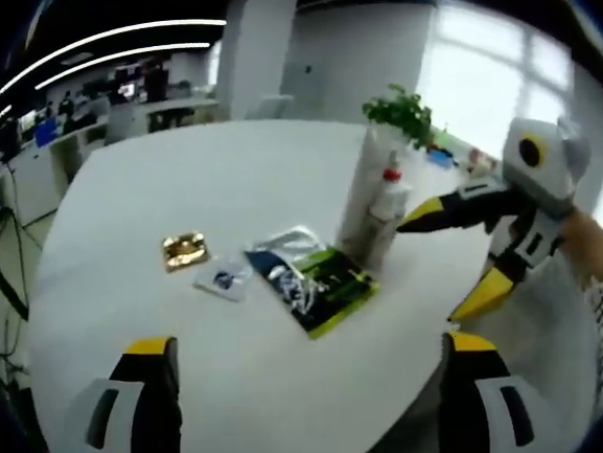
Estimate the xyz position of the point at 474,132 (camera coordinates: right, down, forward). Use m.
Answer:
(1.772, -1.003, 1.622)

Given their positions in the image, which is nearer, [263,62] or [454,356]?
[454,356]

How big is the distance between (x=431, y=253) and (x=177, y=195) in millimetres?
503

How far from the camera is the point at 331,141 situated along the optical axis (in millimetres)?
910

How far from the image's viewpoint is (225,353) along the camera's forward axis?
0.18 m

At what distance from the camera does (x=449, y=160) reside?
1.04 meters

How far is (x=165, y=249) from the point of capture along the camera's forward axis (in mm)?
275

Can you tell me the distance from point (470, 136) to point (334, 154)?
2004mm

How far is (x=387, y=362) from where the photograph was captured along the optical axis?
19.1cm

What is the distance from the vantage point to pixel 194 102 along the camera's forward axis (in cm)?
207.9

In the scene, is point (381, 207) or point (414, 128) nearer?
point (381, 207)

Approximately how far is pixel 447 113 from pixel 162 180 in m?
2.56

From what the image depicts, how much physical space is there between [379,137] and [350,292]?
0.19 meters

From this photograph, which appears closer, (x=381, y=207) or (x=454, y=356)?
(x=454, y=356)

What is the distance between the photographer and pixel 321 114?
118.33 inches

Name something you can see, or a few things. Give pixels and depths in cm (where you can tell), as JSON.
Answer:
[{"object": "small white sachet", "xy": [222, 279], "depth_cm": 25.3}, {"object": "gold sachet", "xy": [182, 249], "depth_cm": 28.0}, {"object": "potted plant", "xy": [398, 109], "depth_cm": 85.8}, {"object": "white table", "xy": [179, 175], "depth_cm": 46.5}, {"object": "red-capped clear bottle", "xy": [390, 203]}, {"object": "tall white tube", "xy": [371, 184], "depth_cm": 25.0}]

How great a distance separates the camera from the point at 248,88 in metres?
2.42

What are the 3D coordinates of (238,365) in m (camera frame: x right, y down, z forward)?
(-0.060, 0.129, 0.173)
